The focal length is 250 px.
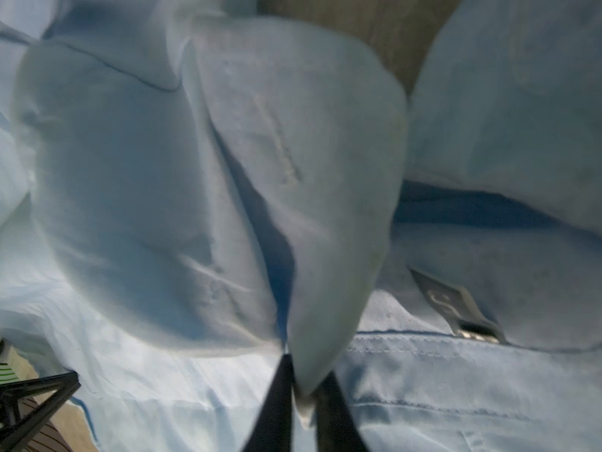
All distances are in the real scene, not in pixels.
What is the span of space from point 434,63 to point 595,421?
135mm

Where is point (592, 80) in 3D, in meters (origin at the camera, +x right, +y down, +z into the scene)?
(0.081, -0.038, 0.069)

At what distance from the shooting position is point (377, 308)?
0.419 ft

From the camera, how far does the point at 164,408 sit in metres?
0.245

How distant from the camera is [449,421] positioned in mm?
122

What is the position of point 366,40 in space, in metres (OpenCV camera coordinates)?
(0.023, -0.061, 0.088)

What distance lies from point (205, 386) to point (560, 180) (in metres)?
0.235

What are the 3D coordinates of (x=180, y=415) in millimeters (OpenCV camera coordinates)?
(-111, 162, 235)

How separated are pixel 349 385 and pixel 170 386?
0.538 ft

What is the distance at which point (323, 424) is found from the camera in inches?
2.61

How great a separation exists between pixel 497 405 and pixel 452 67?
0.416 feet

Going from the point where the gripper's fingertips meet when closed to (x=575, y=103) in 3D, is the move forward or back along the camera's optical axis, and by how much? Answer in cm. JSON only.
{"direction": "back", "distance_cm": 2.3}

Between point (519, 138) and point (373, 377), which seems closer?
point (519, 138)

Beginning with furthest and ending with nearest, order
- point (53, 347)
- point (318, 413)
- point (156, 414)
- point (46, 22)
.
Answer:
point (53, 347)
point (156, 414)
point (46, 22)
point (318, 413)

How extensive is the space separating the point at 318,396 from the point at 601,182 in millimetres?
104

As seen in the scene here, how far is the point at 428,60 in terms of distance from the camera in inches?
3.28

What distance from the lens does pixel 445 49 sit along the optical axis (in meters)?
0.080

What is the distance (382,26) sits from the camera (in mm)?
86

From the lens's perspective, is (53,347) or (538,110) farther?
(53,347)

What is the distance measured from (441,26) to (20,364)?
711 mm

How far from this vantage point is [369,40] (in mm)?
88

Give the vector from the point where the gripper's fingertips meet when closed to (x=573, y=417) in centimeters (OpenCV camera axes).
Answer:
(10.3, 1.8, 0.1)

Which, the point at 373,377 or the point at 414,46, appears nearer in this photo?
the point at 414,46

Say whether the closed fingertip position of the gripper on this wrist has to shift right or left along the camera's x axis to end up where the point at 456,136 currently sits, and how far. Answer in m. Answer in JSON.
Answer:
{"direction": "right", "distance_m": 0.054}

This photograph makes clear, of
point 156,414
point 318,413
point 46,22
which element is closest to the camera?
point 318,413

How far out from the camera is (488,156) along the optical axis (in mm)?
85

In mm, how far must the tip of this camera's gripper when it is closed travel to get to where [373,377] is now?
68
